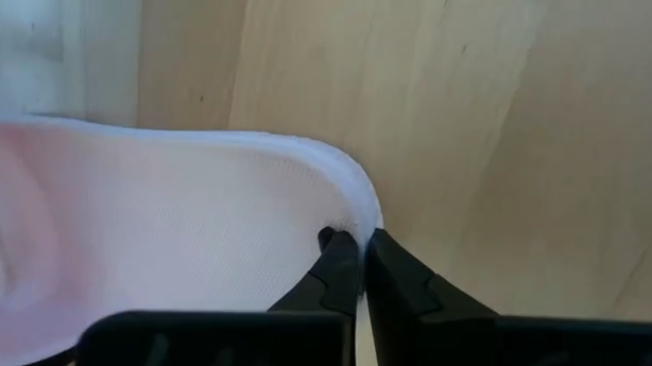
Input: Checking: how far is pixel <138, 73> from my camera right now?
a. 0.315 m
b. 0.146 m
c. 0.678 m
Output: b
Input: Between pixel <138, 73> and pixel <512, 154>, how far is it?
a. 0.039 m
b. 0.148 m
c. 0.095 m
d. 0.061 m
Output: b
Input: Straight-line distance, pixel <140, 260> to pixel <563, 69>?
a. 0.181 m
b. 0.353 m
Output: a
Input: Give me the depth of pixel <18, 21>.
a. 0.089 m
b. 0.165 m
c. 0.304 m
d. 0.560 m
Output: b
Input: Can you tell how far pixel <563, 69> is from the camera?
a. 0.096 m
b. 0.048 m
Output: a
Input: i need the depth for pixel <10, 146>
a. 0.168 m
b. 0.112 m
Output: a
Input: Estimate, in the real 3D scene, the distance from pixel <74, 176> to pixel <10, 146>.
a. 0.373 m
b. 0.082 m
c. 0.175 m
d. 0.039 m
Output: d
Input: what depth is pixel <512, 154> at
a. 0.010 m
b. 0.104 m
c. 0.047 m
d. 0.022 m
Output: b
